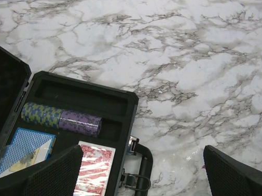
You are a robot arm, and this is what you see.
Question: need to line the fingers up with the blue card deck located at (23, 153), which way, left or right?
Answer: The answer is left.

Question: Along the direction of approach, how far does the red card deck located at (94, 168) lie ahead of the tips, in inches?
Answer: Around 3.2 in to go.

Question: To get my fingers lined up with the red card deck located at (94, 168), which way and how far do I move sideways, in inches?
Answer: Something like 3.6 in left.

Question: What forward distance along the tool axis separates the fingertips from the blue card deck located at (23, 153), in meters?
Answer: 0.094 m from the fingertips.

